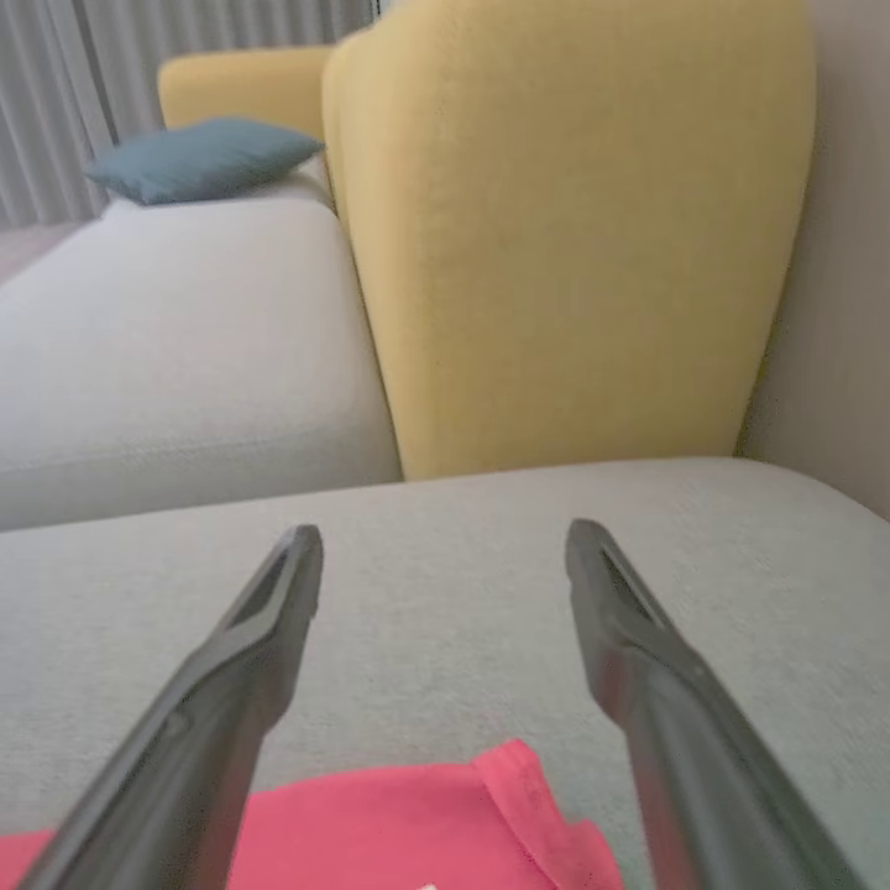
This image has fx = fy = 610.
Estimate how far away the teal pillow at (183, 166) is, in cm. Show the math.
True span ≈ 53.2 cm
Opposite edges: (101, 186), (310, 136)
Span in the image = √((310 − 101)² + (186 − 136)²) = 215 px
Distance = focal length × true span / span in the image = 610 × 53.2 / 215 = 150.9 cm
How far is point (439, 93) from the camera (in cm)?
37.8
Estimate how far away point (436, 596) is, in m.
0.302
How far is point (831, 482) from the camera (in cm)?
47.9
